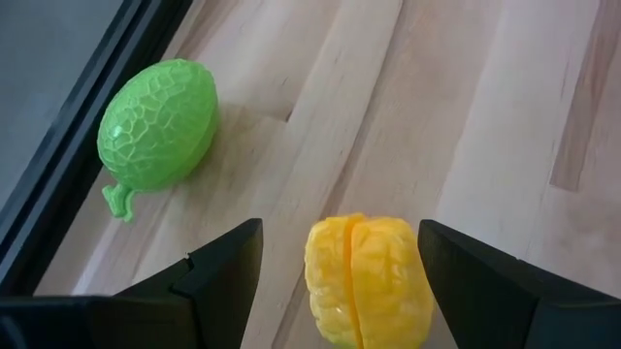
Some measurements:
### Scanning the photo from top to bottom, which of the yellow ridged fruit at 369,281 or the black frame rail at 87,145 would you reach first?
the black frame rail

### Is the x-value of the yellow ridged fruit at 369,281 larger than that of the green bumpy fruit at 155,126 in the image?
yes

### Should I advise someone starting from the yellow ridged fruit at 369,281 to search to the left in the image for the green bumpy fruit at 155,126?
yes

### If the rule is 'grab the black frame rail at 87,145 unless it is closer to the camera than the yellow ridged fruit at 369,281', should the black frame rail at 87,145 be grabbed?
yes

### Which way should the camera pan to bring the black frame rail at 87,145 to the middle of the frame: left or right?
left

